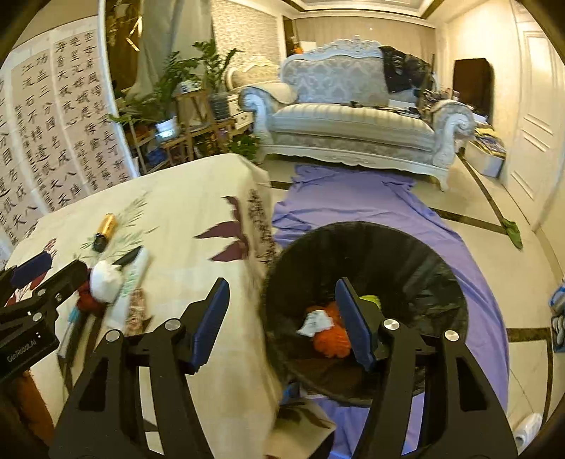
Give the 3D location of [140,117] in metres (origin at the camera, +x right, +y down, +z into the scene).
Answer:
(-0.973, -0.750, 1.105)

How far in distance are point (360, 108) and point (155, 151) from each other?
1.583 metres

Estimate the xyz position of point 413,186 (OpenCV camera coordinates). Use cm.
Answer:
(98.6, -31.0, 141.6)

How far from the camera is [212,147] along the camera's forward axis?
58.98 inches

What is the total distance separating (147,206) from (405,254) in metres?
0.429

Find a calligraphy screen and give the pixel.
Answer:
[46, 124]

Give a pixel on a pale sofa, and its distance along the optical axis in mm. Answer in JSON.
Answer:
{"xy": [353, 120], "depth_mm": 1361}

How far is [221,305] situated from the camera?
99mm

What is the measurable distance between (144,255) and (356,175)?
1.570 meters

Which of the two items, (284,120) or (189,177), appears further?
(284,120)

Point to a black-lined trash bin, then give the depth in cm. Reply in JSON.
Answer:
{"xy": [367, 268], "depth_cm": 35.4}

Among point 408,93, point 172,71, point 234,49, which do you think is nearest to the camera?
point 172,71

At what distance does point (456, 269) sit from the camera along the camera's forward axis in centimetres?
82.2

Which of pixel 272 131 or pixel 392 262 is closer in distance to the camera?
pixel 392 262

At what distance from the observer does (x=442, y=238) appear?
3.259 feet

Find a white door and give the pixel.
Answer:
(533, 117)

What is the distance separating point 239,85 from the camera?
2685 millimetres

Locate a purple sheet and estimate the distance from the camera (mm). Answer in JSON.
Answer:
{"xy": [353, 198], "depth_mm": 1346}

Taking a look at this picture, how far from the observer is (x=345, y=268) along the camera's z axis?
1.205 ft

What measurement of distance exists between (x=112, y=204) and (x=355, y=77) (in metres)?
2.152

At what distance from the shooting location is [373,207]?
1.263m

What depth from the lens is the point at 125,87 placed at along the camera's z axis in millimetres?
1294
